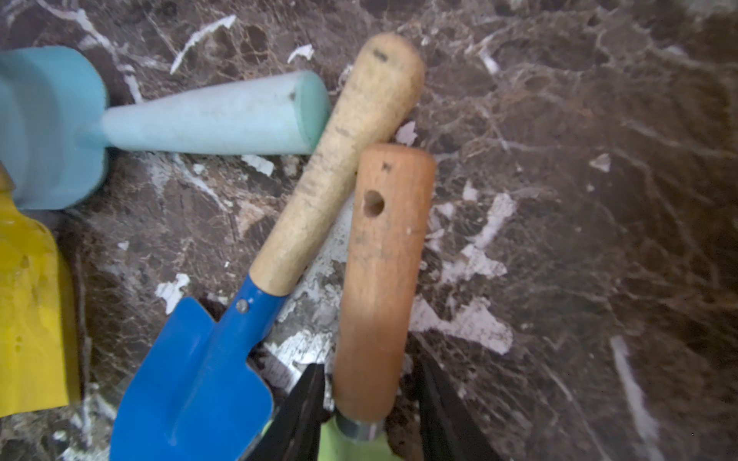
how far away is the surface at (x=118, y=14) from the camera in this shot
14.0 cm
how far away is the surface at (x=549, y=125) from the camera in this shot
9.8 cm
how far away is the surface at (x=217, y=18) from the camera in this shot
12.8 cm
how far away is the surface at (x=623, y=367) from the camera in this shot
8.8 cm
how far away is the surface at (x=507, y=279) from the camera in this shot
9.6 cm
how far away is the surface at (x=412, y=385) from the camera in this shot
9.9 cm
